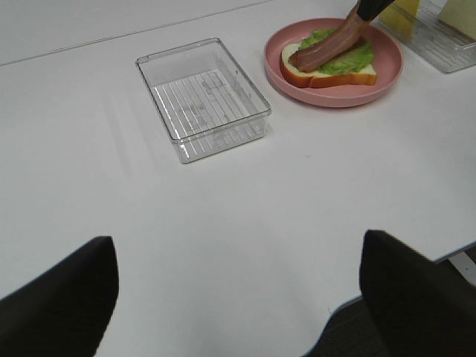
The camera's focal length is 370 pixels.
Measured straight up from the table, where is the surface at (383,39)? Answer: 30mm.
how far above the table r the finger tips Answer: 241mm.
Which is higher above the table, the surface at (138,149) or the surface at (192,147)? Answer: The surface at (192,147).
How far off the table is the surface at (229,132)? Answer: 25mm.
